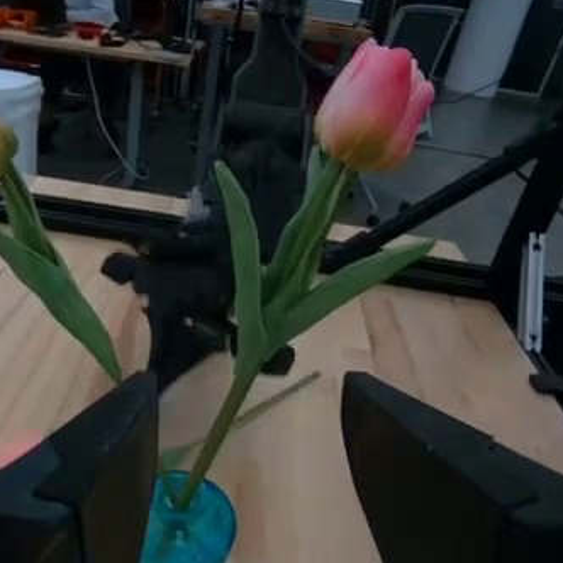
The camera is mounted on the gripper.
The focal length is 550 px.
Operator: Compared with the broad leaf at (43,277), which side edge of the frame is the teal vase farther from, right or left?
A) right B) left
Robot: B)
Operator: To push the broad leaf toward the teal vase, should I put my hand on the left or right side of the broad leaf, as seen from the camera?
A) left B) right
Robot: A)
